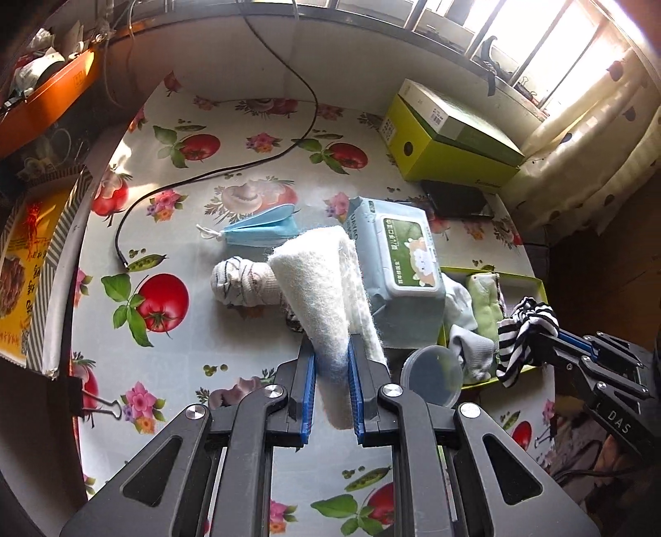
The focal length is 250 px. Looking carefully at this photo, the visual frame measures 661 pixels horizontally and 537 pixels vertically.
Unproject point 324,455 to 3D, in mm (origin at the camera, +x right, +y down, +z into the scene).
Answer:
(-5, 185, 217)

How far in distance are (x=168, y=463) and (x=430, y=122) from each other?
43.8 cm

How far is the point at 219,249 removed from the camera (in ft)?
0.91

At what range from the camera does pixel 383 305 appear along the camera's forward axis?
23.7 centimetres

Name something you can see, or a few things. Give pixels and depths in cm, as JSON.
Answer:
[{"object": "white towel", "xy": [314, 289], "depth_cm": 10.2}, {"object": "rolled sock", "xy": [242, 281], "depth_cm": 23.1}]

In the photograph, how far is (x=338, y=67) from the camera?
13.65 inches

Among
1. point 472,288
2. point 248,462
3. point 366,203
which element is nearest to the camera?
point 248,462

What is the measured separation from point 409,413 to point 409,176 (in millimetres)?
408

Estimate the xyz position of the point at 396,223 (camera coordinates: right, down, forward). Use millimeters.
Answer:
(74, -59, 268)

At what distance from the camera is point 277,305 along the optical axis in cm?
26.9

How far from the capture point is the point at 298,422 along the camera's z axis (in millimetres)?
69

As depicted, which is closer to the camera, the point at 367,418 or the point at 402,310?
the point at 367,418

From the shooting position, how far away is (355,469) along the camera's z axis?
0.709ft

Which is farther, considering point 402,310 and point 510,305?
point 510,305

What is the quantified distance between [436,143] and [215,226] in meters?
0.34

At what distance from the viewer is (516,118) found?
0.41 m

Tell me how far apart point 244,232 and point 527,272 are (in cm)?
51.5

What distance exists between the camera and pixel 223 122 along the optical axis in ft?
1.19
